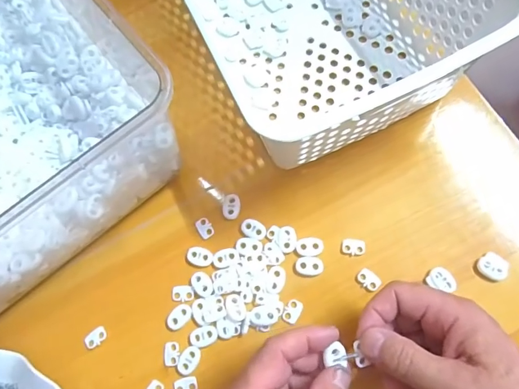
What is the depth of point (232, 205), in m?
0.361
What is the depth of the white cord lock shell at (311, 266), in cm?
34.2
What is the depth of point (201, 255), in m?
0.351
